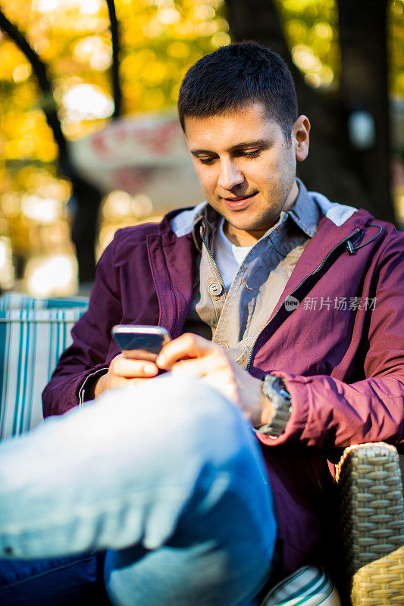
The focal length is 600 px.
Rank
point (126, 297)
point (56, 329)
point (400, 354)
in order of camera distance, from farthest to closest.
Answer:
point (56, 329)
point (126, 297)
point (400, 354)

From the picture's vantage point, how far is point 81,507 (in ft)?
4.07

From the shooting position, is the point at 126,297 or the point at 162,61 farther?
the point at 162,61

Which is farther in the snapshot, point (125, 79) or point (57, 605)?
point (125, 79)

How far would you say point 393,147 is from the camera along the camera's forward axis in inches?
285

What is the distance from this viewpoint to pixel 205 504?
50.7 inches

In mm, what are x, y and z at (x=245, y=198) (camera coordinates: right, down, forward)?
(175, -414, 2387)

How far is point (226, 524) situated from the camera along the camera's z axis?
134 cm

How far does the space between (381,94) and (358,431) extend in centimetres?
549

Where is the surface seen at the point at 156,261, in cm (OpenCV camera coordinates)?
(-19, -17, 251)

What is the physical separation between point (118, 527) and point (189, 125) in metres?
1.63

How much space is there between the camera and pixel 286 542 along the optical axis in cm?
162

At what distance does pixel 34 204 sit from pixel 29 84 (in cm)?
1250

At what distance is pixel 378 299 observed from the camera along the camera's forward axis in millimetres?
2217

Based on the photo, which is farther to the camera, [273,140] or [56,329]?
[56,329]

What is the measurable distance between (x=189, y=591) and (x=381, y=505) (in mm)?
587

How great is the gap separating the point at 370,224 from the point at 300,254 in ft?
0.96

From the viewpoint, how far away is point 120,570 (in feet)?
4.93

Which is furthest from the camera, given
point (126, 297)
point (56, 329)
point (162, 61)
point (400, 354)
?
point (162, 61)

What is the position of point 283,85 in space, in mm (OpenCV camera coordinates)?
(329, -874, 2416)

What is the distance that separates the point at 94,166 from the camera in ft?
24.8

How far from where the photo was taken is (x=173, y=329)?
7.56 ft

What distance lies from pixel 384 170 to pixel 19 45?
18.0 feet
